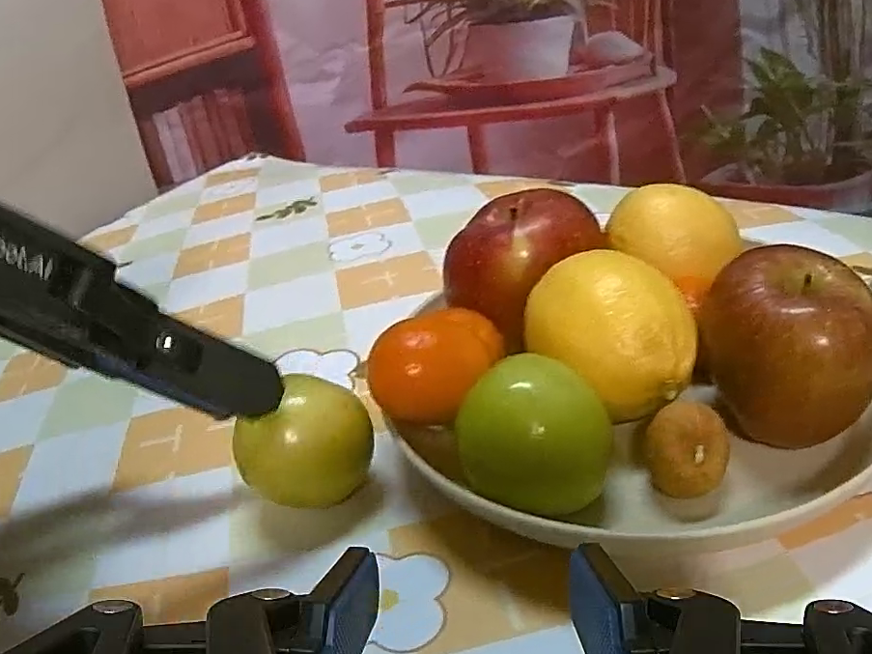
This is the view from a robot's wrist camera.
The estimated width of the small brownish fruit at (687, 447) is 26 mm.
The direct distance between the large lemon at (601, 312) and the small brownish fruit at (687, 447) works out to 50 mm.
The actual distance between the dark red apple at (788, 321) and the cream plate at (773, 491) is close to 53 mm.
